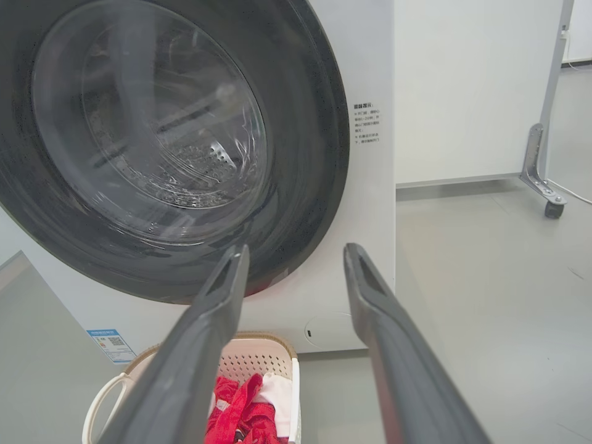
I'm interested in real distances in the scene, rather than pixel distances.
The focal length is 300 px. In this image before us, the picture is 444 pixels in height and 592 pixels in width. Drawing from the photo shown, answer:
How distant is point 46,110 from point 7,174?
10.5cm

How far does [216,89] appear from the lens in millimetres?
388

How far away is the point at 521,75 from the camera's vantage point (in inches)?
33.83

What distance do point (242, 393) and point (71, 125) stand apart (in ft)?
1.499

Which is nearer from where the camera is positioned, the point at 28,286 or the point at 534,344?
the point at 534,344

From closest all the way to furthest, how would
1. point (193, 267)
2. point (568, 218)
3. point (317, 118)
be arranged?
point (317, 118) → point (193, 267) → point (568, 218)

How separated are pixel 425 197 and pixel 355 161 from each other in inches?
32.95

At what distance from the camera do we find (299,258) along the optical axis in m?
0.438

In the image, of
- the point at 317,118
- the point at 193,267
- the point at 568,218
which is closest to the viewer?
the point at 317,118

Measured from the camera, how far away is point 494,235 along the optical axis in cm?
87.1

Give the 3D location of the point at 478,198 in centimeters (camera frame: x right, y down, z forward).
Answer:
(65.7, -8.4, 107.4)

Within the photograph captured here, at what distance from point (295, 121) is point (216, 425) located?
43.2cm

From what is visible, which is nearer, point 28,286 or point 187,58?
point 187,58

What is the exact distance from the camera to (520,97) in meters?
0.885

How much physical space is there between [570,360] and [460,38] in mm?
821

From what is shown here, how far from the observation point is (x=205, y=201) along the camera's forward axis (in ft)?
1.533

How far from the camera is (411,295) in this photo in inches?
28.94

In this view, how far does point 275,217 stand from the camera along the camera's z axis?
0.422m

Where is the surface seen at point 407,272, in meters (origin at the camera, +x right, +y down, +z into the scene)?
(0.303, 0.137, 0.807)

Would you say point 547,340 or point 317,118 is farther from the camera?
point 547,340

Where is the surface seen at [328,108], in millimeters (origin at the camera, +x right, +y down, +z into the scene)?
(37, -125, 344)

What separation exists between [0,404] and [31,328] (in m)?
0.263

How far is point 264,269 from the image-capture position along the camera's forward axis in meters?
0.446
